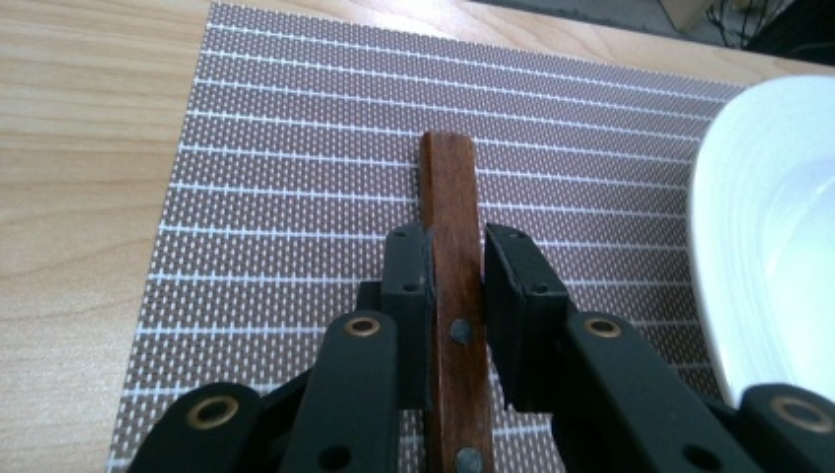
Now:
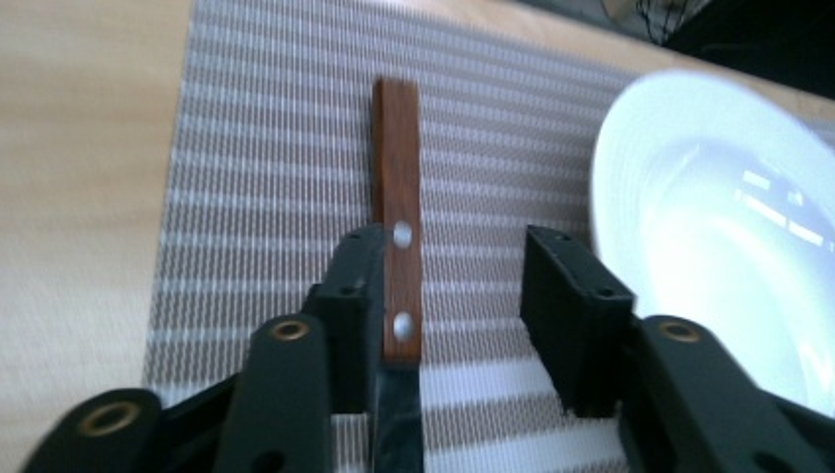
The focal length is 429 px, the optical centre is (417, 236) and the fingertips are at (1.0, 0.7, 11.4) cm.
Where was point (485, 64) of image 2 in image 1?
[545, 94]
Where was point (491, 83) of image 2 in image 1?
[554, 117]
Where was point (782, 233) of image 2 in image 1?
out of view
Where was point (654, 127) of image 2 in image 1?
[774, 152]
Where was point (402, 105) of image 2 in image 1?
[455, 159]
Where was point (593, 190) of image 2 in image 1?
[694, 233]
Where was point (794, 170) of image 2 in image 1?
out of view
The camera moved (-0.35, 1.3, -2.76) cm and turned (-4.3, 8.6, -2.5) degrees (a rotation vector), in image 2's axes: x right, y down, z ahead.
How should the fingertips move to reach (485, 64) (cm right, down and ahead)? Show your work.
In image 1: (545, 94)
Lens distortion: small
Without the rotation = (545, 94) rotated by (4.3, -8.6, 2.5) degrees = (487, 67)
Shift in y = 67 - 64 = 3 px, too small to triangulate
Depth by eye ≈ 19.8 cm
Right of the camera = (x - centre x) × depth / focal length = (485 - 417) × 19.8 / 429 = 3.1 cm
Down from the camera = (y - centre y) × depth / focal length = (64 - 236) × 19.8 / 429 = -7.9 cm
From the fingertips = (right, down, depth) - fingertips = (3.1, -7.9, 19.8) - (1.0, 0.7, 11.4) = (2.1, -8.6, 8.4) cm
Between the fingers? no
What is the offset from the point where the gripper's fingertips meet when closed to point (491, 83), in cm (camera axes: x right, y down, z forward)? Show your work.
In image 1: (554, 117)
Lens distortion: small
Without the rotation = (554, 117) rotated by (4.3, -8.6, 2.5) degrees = (494, 91)
Shift in y = 91 - 83 = 8 px, too small to triangulate
Depth by eye ≈ 19.4 cm
Right of the camera = (x - centre x) × depth / focal length = (491 - 417) × 19.4 / 429 = 3.3 cm
Down from the camera = (y - centre y) × depth / focal length = (83 - 236) × 19.4 / 429 = -6.9 cm
From the fingertips = (right, down, depth) - fingertips = (3.3, -6.9, 19.4) - (1.0, 0.7, 11.4) = (2.3, -7.6, 8.0) cm
Between the fingers? no
